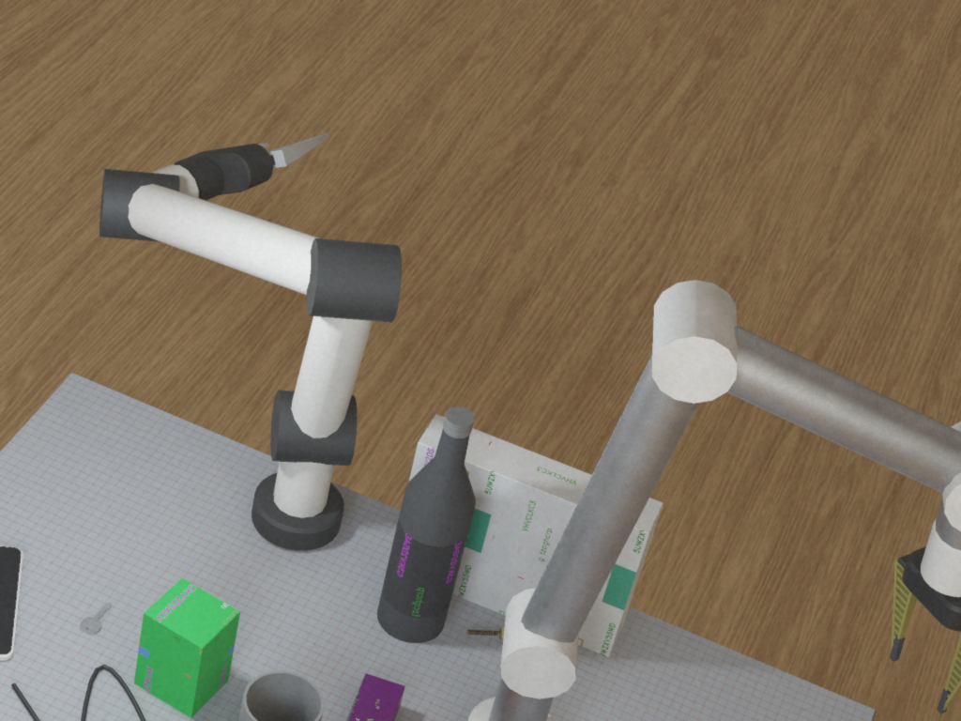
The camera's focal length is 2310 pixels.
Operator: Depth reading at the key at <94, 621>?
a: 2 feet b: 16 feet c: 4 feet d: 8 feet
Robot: d
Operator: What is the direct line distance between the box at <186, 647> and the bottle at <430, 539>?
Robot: 1 foot
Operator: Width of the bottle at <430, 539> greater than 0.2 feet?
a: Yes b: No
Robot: a
